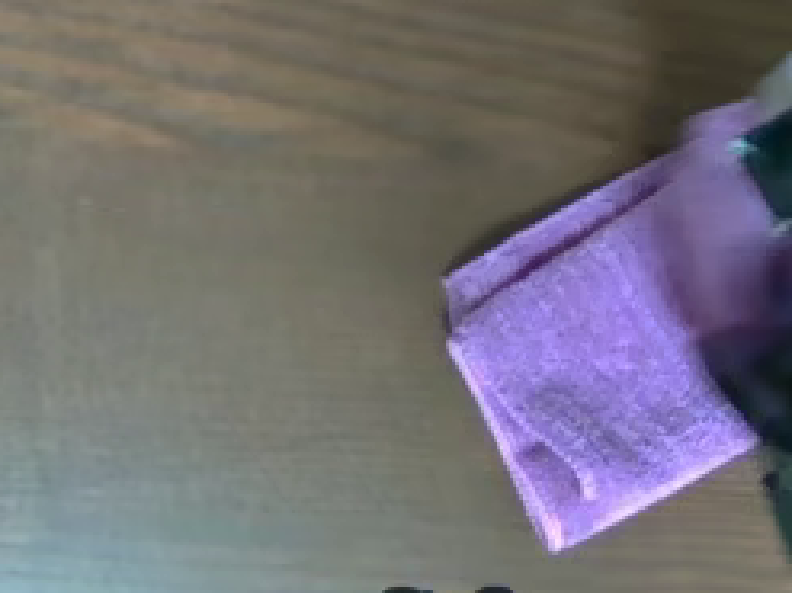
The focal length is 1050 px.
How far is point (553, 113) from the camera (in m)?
0.382
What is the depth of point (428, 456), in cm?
35.3
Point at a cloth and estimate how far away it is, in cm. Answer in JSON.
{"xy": [594, 306], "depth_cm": 35.0}
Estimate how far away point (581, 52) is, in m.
0.388
